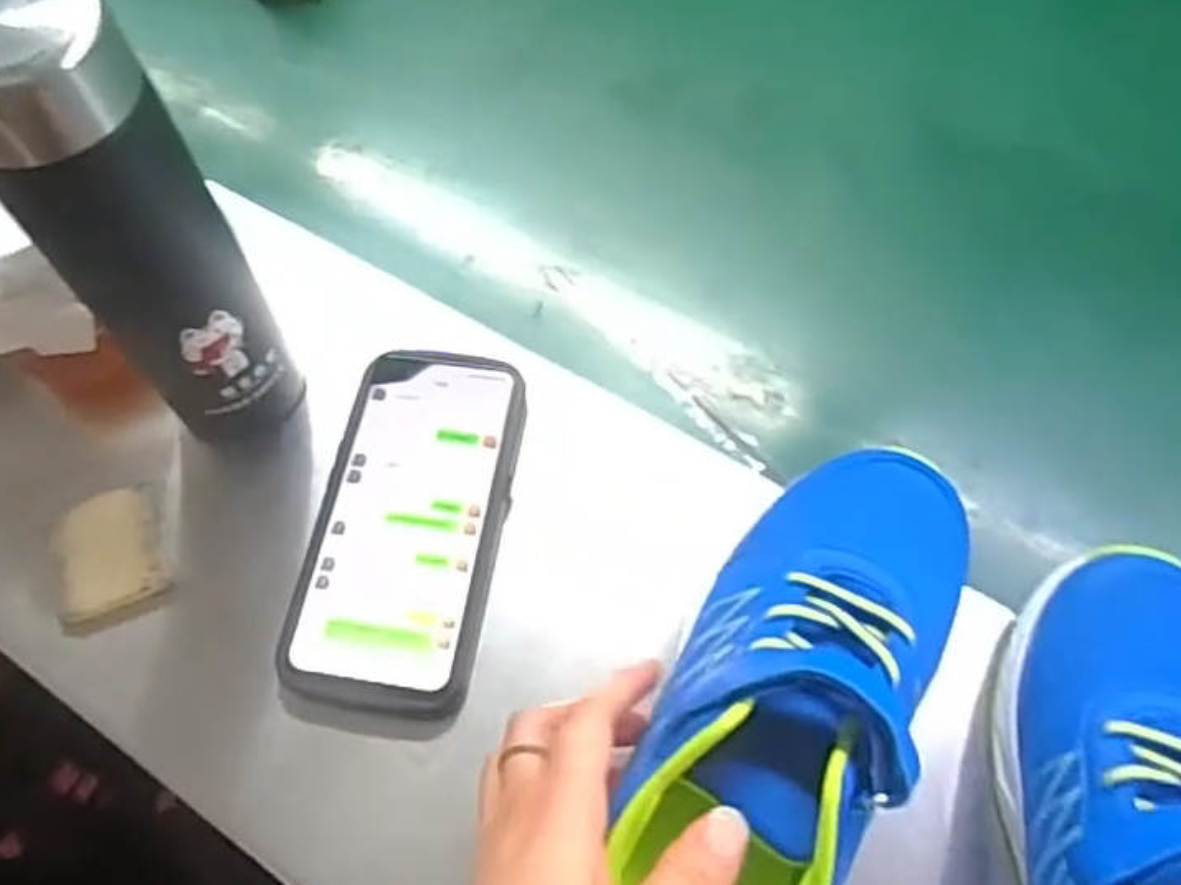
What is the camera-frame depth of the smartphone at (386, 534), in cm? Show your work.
Opposite edges: (443, 353), (363, 710)
Physical size parallel to the image plane ≈ 16.3 cm
Size in pixels = sqrt((443 - 363)^2 + (710 - 353)^2) = 366 px
Focal length ≈ 990 px
Depth = focal length * physical size / size in pixels = 990 * 16.3 / 366 = 44.1 cm
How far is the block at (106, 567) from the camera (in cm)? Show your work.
Opposite edges: (111, 490), (110, 619)
Physical size parallel to the image plane ≈ 5.7 cm
Size in pixels = sqrt((111 - 110)^2 + (619 - 490)^2) = 129 px
Depth = focal length * physical size / size in pixels = 990 * 5.7 / 129 = 43.7 cm
